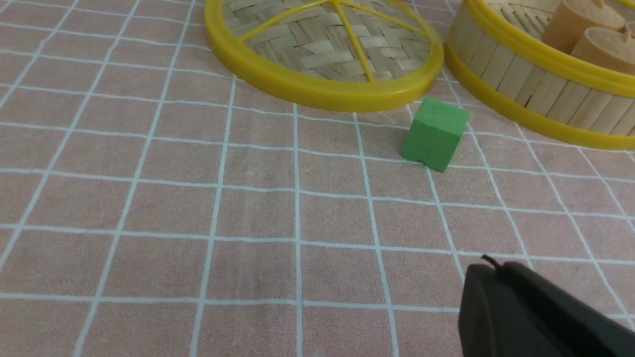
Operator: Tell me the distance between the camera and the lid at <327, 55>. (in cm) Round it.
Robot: 37 cm
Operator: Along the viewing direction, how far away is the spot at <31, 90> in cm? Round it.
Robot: 31 cm
